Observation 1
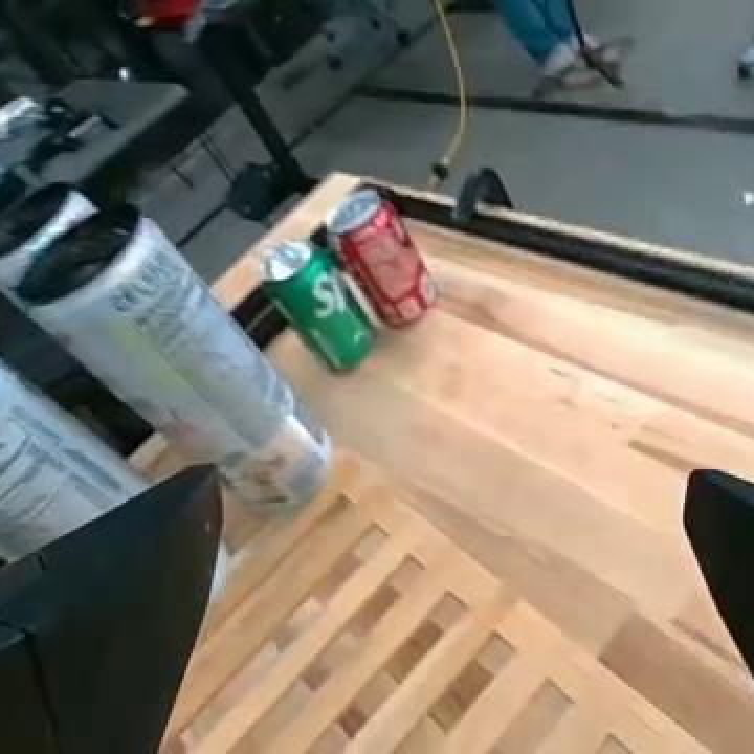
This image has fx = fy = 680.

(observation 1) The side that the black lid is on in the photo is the left.
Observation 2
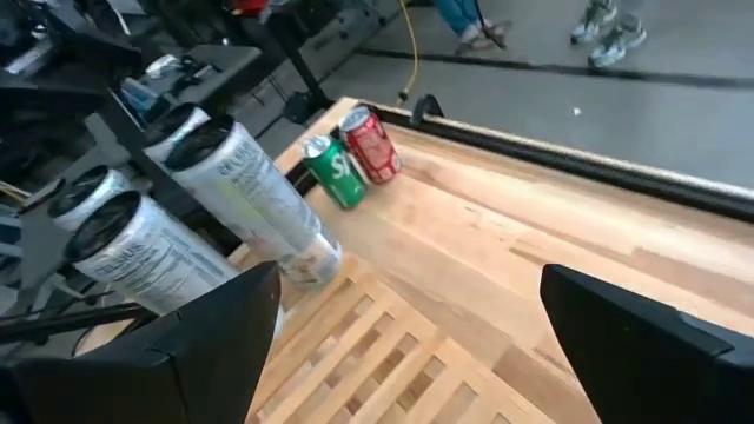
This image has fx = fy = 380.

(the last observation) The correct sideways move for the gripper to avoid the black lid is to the right.
